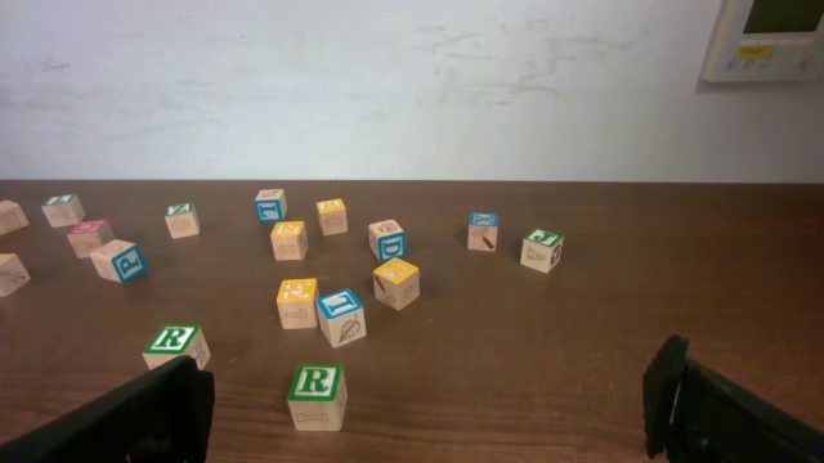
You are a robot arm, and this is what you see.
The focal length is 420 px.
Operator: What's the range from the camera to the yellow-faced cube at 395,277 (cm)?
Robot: 36.7
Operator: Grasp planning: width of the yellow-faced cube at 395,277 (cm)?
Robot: 3.9
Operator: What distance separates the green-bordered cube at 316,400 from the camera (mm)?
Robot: 257
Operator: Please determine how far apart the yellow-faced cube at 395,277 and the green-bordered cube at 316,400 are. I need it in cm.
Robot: 13.5
